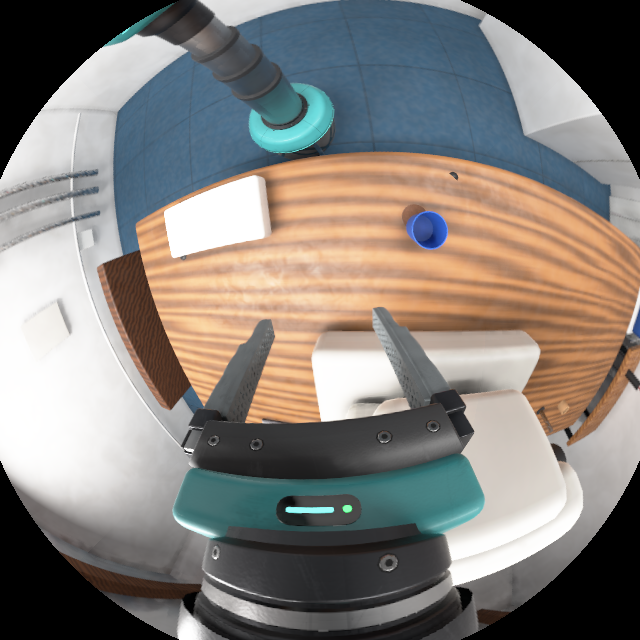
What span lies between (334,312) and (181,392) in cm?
136.3

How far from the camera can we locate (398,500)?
1.28 inches

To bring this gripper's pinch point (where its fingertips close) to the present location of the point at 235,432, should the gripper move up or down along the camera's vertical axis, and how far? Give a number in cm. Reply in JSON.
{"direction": "down", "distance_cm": 3.4}

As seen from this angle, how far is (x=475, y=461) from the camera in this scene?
0.181 metres

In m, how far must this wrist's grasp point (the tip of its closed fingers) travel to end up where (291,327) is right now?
0.383

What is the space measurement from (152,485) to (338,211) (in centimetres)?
329.7

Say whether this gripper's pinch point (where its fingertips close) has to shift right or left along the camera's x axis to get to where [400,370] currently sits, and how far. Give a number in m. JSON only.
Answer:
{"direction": "right", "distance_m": 0.040}

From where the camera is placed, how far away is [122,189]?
1113 millimetres

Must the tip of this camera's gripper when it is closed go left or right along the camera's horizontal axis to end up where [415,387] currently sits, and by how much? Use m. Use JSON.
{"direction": "right", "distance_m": 0.040}

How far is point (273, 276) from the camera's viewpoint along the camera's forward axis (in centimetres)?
48.6

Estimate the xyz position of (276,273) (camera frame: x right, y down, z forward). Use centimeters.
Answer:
(-10.3, -11.0, 48.1)

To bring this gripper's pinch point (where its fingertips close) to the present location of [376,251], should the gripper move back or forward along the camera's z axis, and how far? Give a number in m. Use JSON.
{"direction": "forward", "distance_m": 0.247}

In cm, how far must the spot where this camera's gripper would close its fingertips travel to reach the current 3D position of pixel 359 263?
30.5

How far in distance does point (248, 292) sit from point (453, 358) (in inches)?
19.93

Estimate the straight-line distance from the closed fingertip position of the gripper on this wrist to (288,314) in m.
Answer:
0.368

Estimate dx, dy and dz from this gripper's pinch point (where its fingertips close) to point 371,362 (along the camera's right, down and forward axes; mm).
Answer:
(101, 82, 237)

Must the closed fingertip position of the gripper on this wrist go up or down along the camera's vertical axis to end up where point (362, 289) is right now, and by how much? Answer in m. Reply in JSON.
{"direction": "up", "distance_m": 0.070}

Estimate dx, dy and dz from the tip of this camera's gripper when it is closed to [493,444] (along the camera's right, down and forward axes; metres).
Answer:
(0.248, 0.177, 0.023)

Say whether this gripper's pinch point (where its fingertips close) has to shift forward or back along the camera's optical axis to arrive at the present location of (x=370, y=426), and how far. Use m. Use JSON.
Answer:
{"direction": "back", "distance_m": 0.113}

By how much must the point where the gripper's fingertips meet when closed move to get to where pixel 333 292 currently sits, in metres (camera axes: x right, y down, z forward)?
(0.029, -0.065, 0.309)
